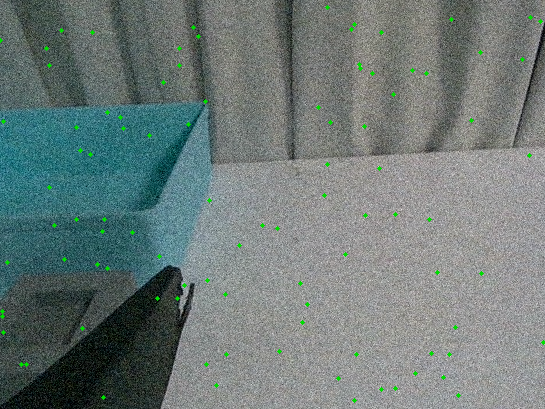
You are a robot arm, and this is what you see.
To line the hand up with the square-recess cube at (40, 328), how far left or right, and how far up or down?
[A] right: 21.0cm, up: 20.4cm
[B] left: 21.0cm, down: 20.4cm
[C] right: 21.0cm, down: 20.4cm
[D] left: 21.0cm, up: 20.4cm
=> [B] left: 21.0cm, down: 20.4cm
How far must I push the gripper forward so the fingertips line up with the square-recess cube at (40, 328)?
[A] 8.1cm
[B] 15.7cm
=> [B] 15.7cm
